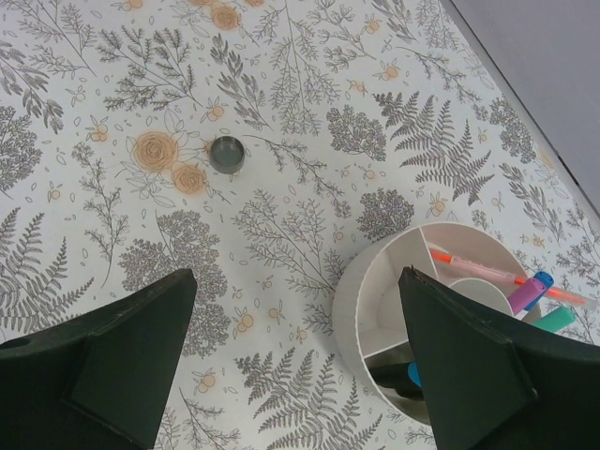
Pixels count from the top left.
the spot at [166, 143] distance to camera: 34.6 cm
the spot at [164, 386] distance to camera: 11.6 cm
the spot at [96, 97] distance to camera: 34.2 cm
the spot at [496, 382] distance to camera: 7.6 cm
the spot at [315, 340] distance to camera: 34.0 cm
